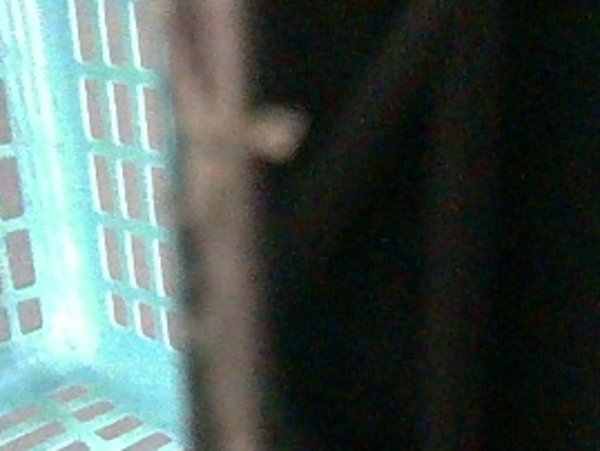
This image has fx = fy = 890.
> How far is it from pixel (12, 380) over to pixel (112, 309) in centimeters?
4.6 cm
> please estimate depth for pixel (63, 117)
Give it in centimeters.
32.8 cm
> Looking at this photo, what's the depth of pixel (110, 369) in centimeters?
35.0 cm
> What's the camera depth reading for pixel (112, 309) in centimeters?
34.7 cm
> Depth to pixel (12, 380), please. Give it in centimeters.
34.7 cm
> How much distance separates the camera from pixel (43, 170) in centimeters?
33.7 cm
